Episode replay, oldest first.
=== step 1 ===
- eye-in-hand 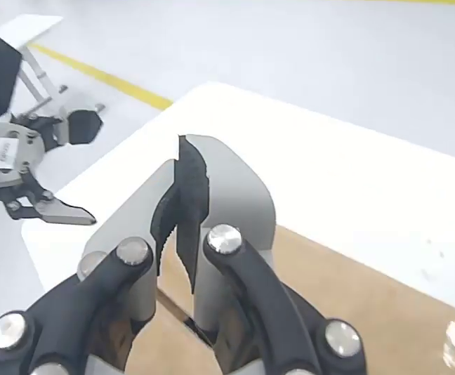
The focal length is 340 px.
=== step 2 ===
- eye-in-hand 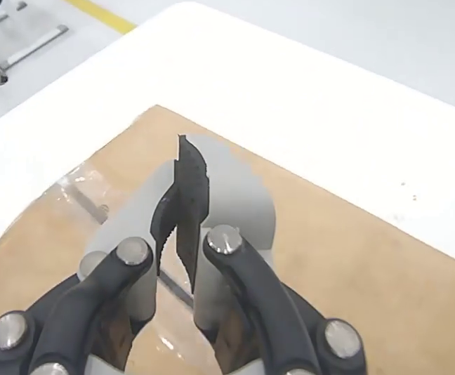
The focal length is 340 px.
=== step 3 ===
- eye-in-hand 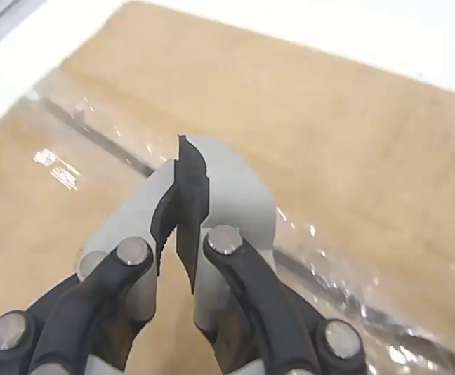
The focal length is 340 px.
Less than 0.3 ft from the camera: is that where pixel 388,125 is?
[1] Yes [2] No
[2] No

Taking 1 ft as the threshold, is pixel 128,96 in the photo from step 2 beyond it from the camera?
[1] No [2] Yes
[2] Yes

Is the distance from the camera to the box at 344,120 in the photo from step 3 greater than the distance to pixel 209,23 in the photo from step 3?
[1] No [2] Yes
[1] No

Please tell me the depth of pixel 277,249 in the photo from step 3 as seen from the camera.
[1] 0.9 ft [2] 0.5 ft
[2] 0.5 ft

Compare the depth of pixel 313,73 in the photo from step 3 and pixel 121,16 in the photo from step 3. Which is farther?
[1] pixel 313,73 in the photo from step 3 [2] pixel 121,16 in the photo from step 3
[2] pixel 121,16 in the photo from step 3

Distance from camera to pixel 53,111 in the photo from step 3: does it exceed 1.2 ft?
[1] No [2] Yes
[1] No

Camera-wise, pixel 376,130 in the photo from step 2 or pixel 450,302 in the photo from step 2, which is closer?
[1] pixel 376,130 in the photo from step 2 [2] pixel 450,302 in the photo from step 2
[2] pixel 450,302 in the photo from step 2

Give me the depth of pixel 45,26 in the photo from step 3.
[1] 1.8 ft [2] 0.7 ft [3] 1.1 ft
[1] 1.8 ft

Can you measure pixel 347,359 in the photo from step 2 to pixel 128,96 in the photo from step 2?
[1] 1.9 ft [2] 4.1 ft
[1] 1.9 ft

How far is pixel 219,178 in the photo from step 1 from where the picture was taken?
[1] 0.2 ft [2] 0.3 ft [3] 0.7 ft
[2] 0.3 ft

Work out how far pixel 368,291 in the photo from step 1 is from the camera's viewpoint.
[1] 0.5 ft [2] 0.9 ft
[2] 0.9 ft

